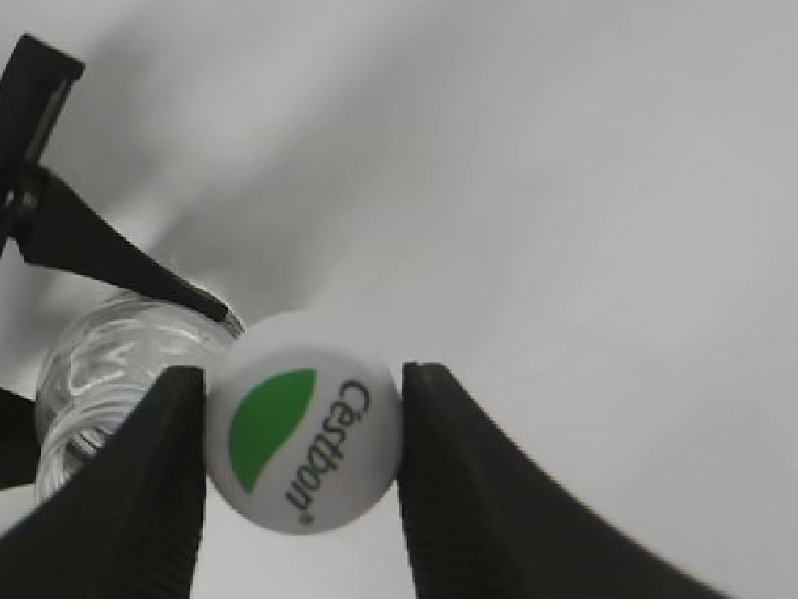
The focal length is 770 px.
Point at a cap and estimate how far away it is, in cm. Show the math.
Pixel: (305, 444)
Edges: (300, 535), (307, 320)
Span in the image = √((307 − 300)² + (535 − 320)²) = 215 px
Actual span ≈ 3.3 cm
Distance from the camera = focal length × actual span ÷ span in the image = 770 × 3.3 ÷ 215 = 11.8 cm
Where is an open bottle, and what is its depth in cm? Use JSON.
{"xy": [123, 370], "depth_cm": 20.4}
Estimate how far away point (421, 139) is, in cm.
32.4
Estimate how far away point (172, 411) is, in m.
0.100
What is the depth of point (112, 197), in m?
0.314
